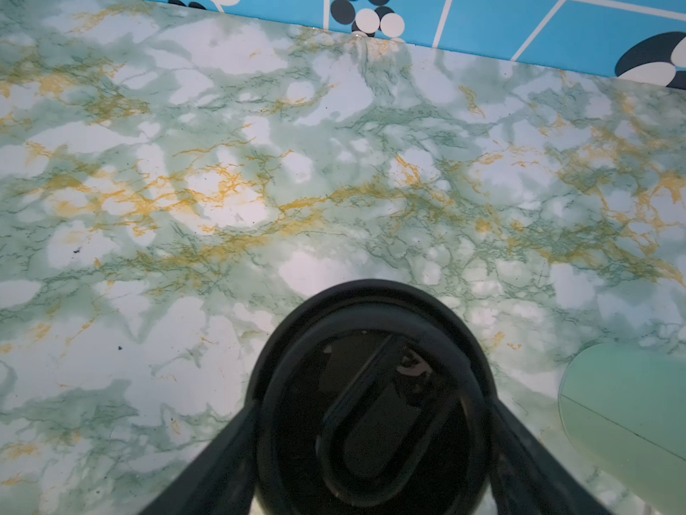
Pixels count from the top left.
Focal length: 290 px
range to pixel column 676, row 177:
28 cm
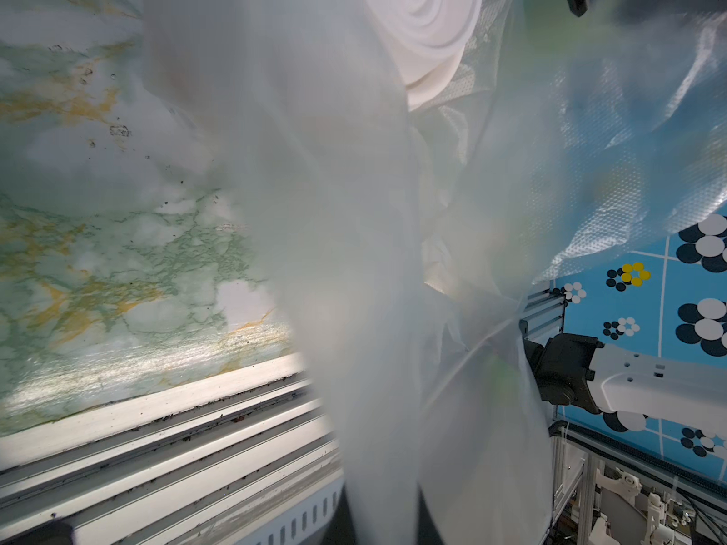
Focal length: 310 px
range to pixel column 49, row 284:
18 cm
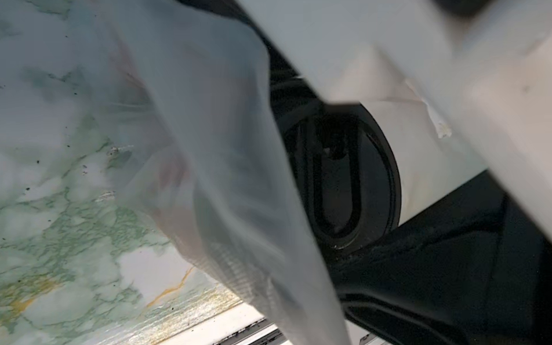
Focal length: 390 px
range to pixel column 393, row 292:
10 cm
